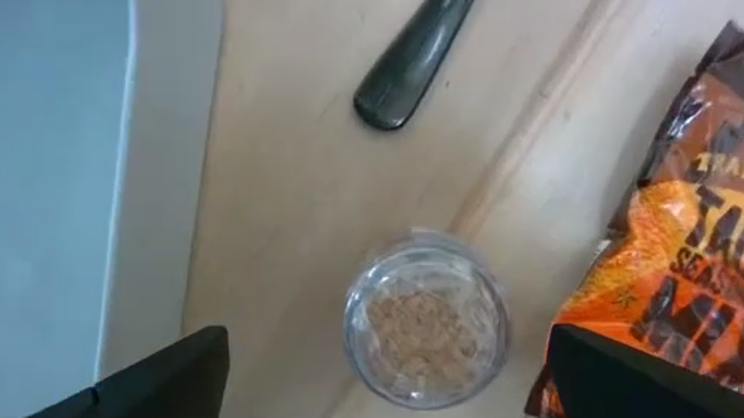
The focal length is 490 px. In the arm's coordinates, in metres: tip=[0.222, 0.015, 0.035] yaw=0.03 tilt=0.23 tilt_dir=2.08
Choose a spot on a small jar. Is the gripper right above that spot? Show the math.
Small jar: pixel (428, 340)
Going straight down, the gripper lands at: (391, 343)
Error right in the image: about 0.008 m
Error up in the image: about 0.003 m
Image right, in the arm's axes = (cos(yaw), sin(yaw)) = (cos(0.03), sin(0.03)) = (1.000, 0.030)
Image up, in the arm's axes = (-sin(yaw), cos(yaw)) = (-0.030, 1.000)
Move = error right * image right + error up * image up = 0.008 * (1.000, 0.030) + 0.003 * (-0.030, 1.000) = (0.008, 0.003) m
Goal = tip + move = (0.222, 0.015) + (0.008, 0.003) = (0.230, 0.018) m
Length of the move = sqrt(0.008^2 + 0.003^2) = 0.009 m
Lined up (within 0.02 m)? 0.009 < 0.02, so yes
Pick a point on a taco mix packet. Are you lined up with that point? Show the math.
Taco mix packet: pixel (717, 255)
Going straight down, the gripper lands at: (391, 343)
Error right in the image: about 0.092 m
Error up in the image: about 0.016 m
Image right, in the arm's axes = (cos(yaw), sin(yaw)) = (cos(0.03), sin(0.03)) = (1.000, 0.030)
Image up, in the arm's axes = (-sin(yaw), cos(yaw)) = (-0.030, 1.000)
Move = error right * image right + error up * image up = 0.092 * (1.000, 0.030) + 0.016 * (-0.030, 1.000) = (0.092, 0.019) m
Goal = tip + move = (0.222, 0.015) + (0.092, 0.019) = (0.314, 0.034) m
Length of the move = sqrt(0.092^2 + 0.019^2) = 0.094 m
Lined up (within 0.02 m)? 0.094 >= 0.02, so no
